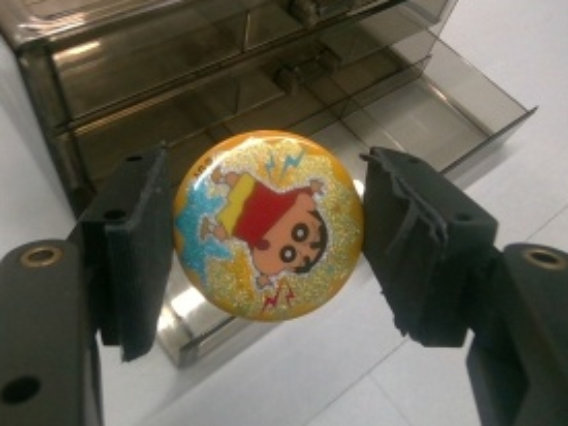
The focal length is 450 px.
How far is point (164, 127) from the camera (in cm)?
17.9
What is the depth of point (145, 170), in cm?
9.9
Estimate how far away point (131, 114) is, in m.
0.16
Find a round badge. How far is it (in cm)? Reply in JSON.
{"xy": [265, 203], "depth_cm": 9.6}
